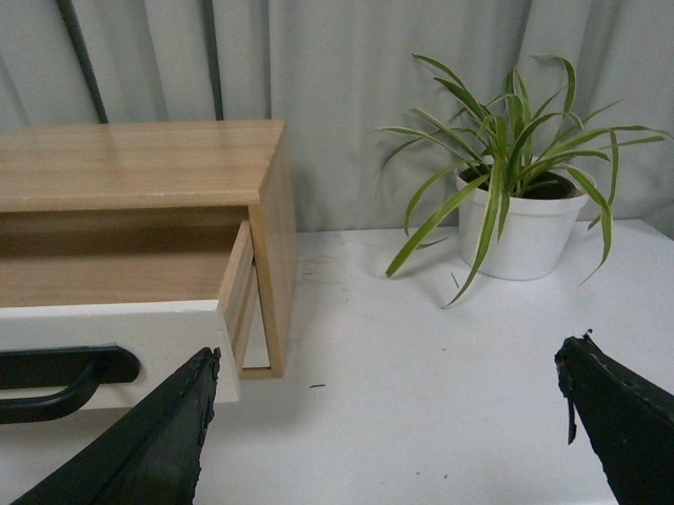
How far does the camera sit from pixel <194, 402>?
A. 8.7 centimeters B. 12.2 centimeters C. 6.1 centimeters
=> A
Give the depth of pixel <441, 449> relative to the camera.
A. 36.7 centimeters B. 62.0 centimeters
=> A
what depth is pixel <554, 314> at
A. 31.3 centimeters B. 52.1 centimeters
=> B
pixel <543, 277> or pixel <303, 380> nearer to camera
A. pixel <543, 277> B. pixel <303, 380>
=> B
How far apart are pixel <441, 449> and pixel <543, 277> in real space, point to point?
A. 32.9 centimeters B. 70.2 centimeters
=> A
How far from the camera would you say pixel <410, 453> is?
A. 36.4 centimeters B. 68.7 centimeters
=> A
